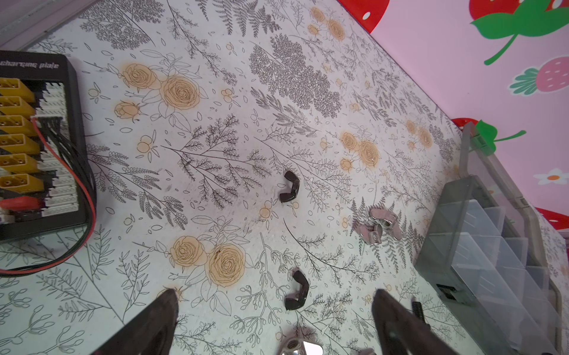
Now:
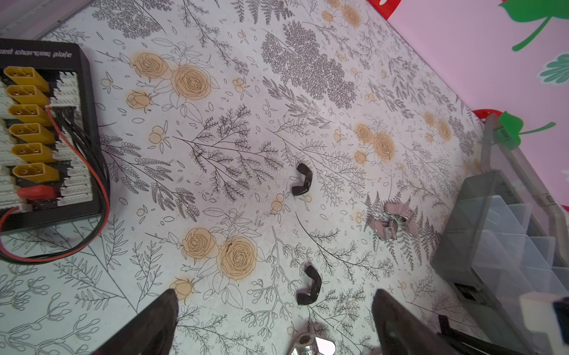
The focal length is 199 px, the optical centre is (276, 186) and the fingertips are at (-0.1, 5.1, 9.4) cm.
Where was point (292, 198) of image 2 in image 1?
[280, 204]
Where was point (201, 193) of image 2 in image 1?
[189, 201]
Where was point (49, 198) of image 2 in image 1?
[33, 209]
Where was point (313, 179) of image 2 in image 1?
[300, 186]
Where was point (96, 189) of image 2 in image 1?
[82, 199]
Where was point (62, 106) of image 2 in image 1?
[48, 116]
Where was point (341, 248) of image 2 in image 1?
[328, 253]
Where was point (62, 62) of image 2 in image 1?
[48, 73]
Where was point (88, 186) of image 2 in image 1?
[74, 196]
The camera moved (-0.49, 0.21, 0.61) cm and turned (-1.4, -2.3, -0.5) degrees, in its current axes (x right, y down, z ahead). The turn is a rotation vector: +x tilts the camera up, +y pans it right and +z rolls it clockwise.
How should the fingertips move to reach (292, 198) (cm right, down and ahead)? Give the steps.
Match in image 1: (280, 204)
Lens distortion: small
Corrected for the turn = (280, 204) rotated by (1.4, 2.3, 0.5) degrees = (288, 199)
Shift in x = 288 - 292 = -4 px, too small to triangulate
Depth ~ 23.7 cm
Right of the camera ~ 1.8 cm
Down from the camera ~ 1.3 cm
Offset = (right, down, depth) - fingertips = (1.8, 1.3, 23.7) - (-0.1, 5.1, 9.4) = (1.9, -3.8, 14.3) cm
Would the fingertips close on that exact spot? no
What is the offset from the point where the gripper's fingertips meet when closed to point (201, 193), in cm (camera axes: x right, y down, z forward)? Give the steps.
Match in image 1: (189, 201)
Lens distortion: small
Corrected for the turn = (189, 201) rotated by (1.4, 2.3, 0.5) degrees = (198, 195)
Shift in x = 198 - 201 = -3 px, too small to triangulate
Depth ~ 20.1 cm
Right of the camera = (x - centre x) * depth / focal length = (201 - 276) * 20.1 / 199 = -7.6 cm
Down from the camera = (y - centre y) * depth / focal length = (193 - 186) * 20.1 / 199 = 0.7 cm
Offset = (right, down, depth) - fingertips = (-7.6, 0.7, 20.1) - (-0.1, 5.1, 9.4) = (-7.5, -4.4, 10.7) cm
Would the fingertips close on that exact spot? no
